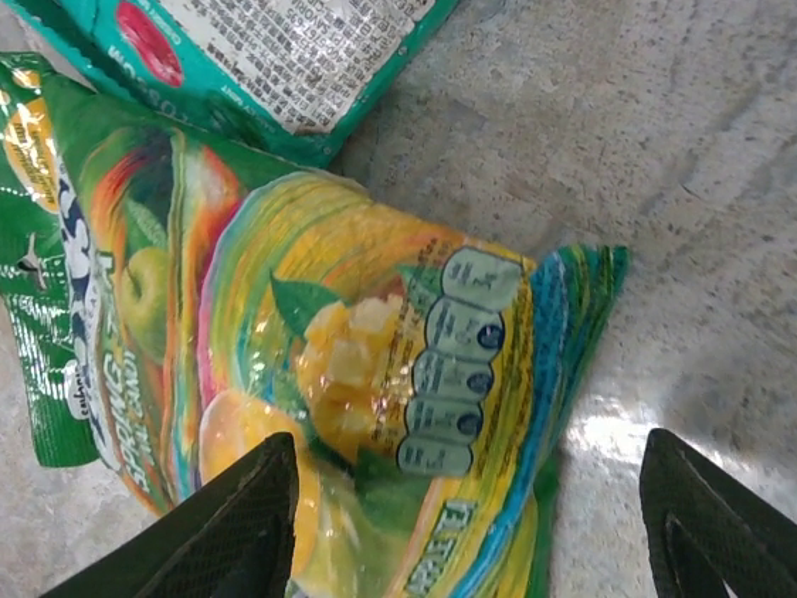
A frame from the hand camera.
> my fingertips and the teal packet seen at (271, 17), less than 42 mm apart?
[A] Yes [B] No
[B]
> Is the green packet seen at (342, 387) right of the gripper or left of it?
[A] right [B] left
[B]
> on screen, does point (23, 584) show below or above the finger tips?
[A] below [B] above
[A]
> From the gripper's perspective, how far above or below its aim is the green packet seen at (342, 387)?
up by 17 mm
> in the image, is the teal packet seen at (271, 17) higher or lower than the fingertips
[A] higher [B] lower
[A]
